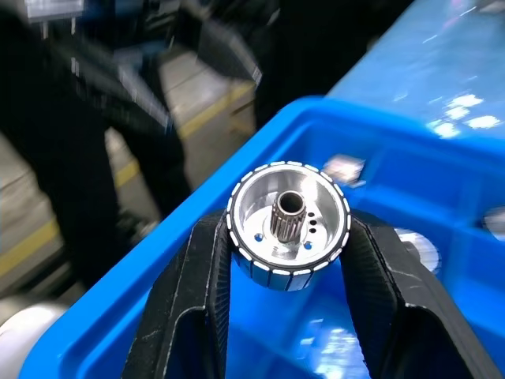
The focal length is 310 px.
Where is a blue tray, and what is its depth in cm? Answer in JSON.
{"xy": [312, 324], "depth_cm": 15.3}
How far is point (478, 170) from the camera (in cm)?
17.0
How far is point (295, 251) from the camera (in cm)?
8.8
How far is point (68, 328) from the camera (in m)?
0.113
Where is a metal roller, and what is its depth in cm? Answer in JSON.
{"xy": [288, 213], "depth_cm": 8.4}
